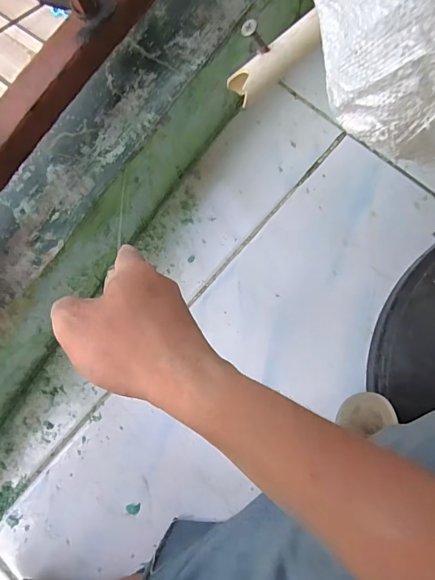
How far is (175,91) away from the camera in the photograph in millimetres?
377

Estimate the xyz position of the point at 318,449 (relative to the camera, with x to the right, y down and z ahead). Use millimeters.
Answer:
(50, 78, 202)

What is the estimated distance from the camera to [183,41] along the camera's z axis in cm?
38.5

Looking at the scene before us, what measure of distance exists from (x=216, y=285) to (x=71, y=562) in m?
0.327

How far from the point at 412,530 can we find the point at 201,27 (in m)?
0.423

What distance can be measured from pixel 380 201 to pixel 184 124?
0.755 feet

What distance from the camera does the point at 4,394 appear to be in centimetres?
42.8

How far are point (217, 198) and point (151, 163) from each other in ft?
0.327

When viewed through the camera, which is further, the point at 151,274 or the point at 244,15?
the point at 244,15

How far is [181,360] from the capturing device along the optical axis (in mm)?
205

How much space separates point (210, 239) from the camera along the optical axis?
1.544 ft

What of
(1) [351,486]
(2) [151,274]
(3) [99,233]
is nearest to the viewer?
(1) [351,486]

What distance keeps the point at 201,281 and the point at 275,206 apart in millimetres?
122

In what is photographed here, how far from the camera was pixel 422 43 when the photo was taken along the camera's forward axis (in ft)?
0.611

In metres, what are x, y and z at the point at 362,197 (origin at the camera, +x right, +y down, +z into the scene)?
(0.164, -0.104, 0.463)

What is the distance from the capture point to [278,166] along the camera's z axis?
0.481m

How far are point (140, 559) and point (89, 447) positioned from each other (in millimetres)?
123

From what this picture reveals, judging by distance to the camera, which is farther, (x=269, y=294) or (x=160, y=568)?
(x=269, y=294)

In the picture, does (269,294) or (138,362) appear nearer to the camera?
(138,362)

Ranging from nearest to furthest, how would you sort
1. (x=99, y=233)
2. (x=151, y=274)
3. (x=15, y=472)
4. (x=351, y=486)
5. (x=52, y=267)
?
(x=351, y=486) → (x=151, y=274) → (x=52, y=267) → (x=99, y=233) → (x=15, y=472)

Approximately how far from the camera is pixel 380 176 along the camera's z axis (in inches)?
18.37

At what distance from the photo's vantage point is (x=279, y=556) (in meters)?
0.312

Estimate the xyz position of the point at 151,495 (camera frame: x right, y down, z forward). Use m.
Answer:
(-0.068, 0.212, 0.424)
